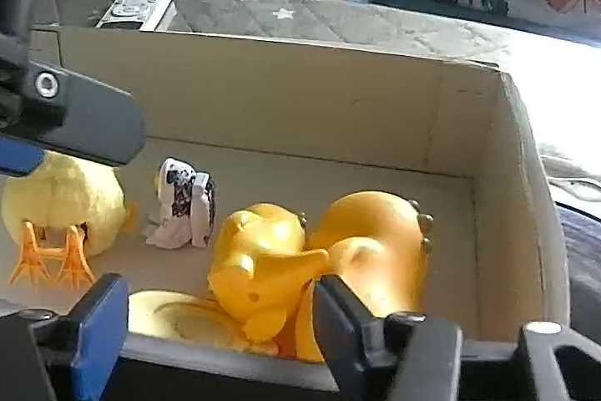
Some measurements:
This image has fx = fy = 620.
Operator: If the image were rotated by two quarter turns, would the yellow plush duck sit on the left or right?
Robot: right
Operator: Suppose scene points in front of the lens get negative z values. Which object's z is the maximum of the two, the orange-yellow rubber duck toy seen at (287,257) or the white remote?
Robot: the orange-yellow rubber duck toy
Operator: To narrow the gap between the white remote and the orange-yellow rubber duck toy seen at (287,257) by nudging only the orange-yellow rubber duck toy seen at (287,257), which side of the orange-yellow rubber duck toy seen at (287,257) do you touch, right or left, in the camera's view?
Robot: right
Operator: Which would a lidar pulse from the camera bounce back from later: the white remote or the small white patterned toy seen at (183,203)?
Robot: the white remote
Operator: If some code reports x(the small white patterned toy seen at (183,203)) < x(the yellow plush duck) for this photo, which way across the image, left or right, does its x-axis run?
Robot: left
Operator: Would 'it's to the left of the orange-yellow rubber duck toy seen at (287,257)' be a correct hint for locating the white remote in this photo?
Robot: yes
